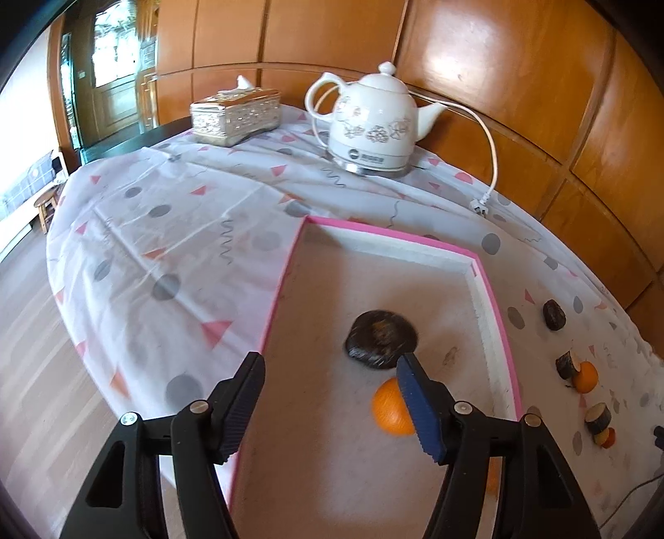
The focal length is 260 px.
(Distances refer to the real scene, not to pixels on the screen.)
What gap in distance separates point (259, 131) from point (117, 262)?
15.84 inches

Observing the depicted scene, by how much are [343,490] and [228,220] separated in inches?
10.80

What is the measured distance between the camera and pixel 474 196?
0.40 metres

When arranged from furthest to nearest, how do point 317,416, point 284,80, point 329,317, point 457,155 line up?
point 284,80 → point 457,155 → point 329,317 → point 317,416

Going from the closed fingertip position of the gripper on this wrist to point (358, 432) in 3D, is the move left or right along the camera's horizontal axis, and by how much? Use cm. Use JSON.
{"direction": "right", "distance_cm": 1.9}

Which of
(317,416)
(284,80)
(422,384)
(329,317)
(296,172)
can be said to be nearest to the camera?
(422,384)

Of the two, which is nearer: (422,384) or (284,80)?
(422,384)

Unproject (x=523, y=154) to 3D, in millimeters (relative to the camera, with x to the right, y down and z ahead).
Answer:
(361, -251, 321)

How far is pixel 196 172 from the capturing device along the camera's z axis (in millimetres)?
332

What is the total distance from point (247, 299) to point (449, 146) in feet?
1.52

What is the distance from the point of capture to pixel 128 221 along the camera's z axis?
0.797 feet

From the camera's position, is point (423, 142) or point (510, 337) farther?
point (423, 142)

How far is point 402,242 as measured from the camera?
0.792ft

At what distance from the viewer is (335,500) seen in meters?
0.11

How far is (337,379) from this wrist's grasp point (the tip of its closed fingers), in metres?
0.05

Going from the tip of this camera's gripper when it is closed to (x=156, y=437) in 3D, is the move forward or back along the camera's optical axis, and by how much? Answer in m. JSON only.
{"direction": "back", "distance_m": 0.073}

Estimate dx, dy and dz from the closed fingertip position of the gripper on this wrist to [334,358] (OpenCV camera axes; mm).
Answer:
(3, 15, 46)

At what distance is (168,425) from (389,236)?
0.23 meters

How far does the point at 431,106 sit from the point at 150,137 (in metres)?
0.65

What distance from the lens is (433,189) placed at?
387 mm

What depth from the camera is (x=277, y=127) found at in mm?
486

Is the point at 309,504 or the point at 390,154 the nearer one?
the point at 309,504

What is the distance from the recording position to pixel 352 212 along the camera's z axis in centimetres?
30.0

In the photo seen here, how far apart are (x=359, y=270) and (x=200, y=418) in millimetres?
191

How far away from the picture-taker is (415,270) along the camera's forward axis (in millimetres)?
246

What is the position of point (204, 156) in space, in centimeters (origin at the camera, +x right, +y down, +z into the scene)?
(-22.1, -23.3, 36.6)

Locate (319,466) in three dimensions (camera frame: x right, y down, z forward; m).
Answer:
(-0.006, 0.108, 0.128)
